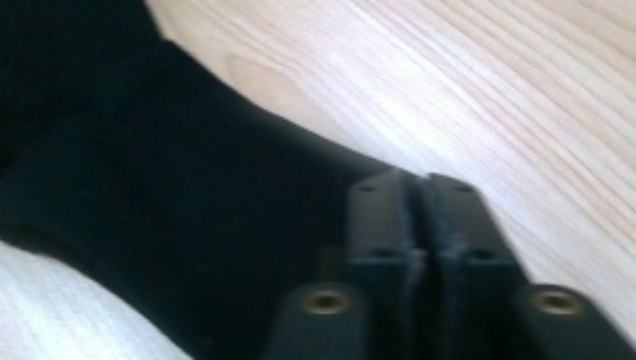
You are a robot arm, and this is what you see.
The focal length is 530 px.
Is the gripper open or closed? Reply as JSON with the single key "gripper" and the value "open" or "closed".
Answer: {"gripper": "closed"}
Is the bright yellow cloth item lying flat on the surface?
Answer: The cloth item on the surface is black or very dark, not bright yellow.
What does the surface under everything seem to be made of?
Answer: It seems to be made of light wood, or something with a wood-grain finish.
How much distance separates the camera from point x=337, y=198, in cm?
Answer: 17.3
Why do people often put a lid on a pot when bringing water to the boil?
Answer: A lid keeps heat and steam in, so the water boils sooner and uses less energy.
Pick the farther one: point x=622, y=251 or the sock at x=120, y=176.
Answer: sock at x=120, y=176
